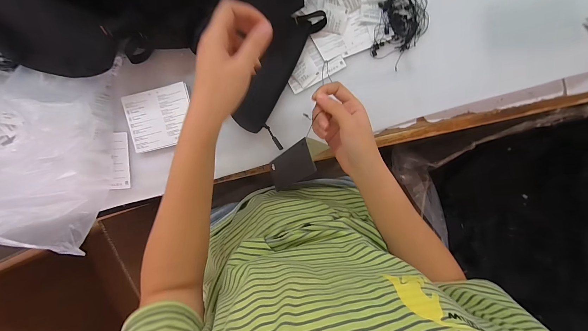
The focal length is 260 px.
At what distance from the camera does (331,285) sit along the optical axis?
0.865 ft

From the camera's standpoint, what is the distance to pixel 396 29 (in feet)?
1.464

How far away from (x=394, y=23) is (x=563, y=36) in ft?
1.015

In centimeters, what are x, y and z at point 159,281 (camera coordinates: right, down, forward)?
(-15.3, 13.2, 30.0)

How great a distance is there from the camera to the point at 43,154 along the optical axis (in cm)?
33.7

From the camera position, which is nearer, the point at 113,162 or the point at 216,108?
the point at 216,108

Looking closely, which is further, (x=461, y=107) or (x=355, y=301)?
(x=461, y=107)

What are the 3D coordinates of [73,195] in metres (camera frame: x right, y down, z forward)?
(-0.306, 0.042, 0.366)

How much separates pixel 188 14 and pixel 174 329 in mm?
379

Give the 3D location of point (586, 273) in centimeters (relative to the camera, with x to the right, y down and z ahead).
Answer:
(71.8, 26.6, 64.9)

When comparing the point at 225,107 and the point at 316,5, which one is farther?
the point at 316,5

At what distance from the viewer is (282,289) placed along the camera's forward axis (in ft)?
0.842

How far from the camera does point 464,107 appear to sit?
1.509 ft

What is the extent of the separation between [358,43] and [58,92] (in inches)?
17.69

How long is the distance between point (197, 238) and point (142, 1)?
30.9 centimetres

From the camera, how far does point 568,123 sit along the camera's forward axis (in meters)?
0.684

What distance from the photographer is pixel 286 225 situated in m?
0.369

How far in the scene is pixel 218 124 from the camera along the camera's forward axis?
28.0 centimetres

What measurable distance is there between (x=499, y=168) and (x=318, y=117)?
0.688 m

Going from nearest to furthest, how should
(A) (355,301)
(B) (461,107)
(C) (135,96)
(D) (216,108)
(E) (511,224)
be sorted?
(A) (355,301) < (D) (216,108) < (C) (135,96) < (B) (461,107) < (E) (511,224)

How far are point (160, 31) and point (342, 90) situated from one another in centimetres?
27.2

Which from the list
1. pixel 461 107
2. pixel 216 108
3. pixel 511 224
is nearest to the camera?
pixel 216 108

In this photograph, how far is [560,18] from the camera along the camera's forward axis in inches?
18.56
